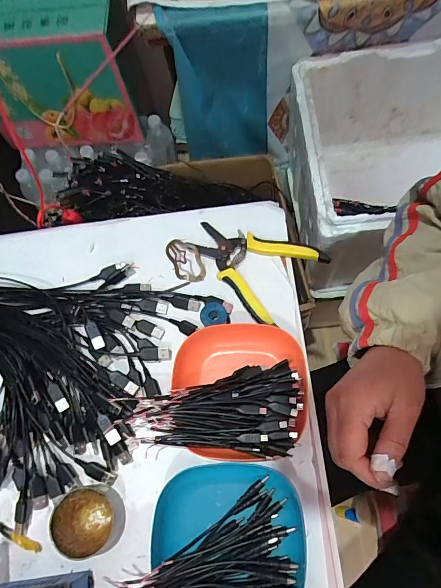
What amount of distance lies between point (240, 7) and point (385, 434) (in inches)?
25.19

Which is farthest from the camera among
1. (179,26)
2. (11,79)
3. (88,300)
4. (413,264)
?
(11,79)

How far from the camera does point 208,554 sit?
314 millimetres

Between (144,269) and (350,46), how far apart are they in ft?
1.728

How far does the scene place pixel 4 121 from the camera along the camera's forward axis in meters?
0.864

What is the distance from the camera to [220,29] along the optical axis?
2.012ft

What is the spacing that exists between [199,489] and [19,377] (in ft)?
0.760

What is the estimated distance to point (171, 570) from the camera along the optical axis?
0.306m

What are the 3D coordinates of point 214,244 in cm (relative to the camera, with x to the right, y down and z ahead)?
(-0.5, -5.7, 46.1)

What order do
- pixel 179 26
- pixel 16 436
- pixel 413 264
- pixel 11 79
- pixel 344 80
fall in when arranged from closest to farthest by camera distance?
pixel 413 264 → pixel 16 436 → pixel 179 26 → pixel 344 80 → pixel 11 79

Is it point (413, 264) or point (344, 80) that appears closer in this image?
point (413, 264)

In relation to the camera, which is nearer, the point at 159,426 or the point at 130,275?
the point at 159,426

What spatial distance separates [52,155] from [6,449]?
75.4 cm

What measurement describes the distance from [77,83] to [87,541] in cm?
81.8

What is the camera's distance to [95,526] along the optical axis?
0.352m

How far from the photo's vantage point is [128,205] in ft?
2.354

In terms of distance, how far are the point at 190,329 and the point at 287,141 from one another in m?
0.586

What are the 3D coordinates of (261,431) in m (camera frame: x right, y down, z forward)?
(0.041, 0.135, 0.332)

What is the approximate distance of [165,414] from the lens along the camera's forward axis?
34.5 cm

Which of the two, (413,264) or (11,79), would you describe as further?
(11,79)

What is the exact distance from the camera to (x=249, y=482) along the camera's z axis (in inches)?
13.52

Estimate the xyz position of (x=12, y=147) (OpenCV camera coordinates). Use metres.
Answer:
(-0.469, -0.322, 0.912)

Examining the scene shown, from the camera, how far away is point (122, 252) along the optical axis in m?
0.478
